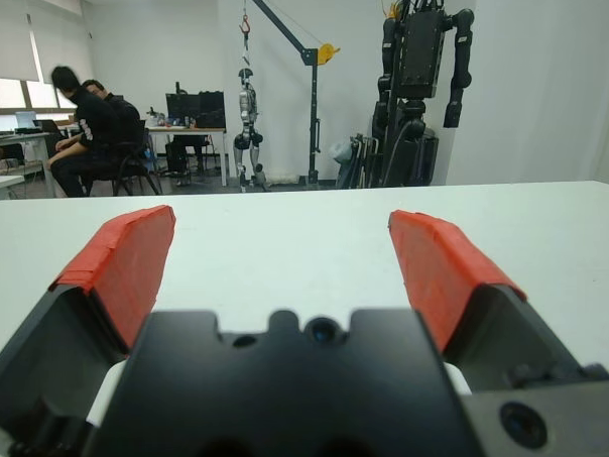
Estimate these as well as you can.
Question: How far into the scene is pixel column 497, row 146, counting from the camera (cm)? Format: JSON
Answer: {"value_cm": 278.3}

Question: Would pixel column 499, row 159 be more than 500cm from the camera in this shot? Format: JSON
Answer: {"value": false}

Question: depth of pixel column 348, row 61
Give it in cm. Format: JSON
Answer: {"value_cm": 356.5}

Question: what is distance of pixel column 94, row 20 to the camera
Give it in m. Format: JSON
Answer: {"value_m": 4.139}

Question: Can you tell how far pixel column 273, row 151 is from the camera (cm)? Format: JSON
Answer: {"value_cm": 392.5}

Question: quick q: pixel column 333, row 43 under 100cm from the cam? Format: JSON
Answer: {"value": false}

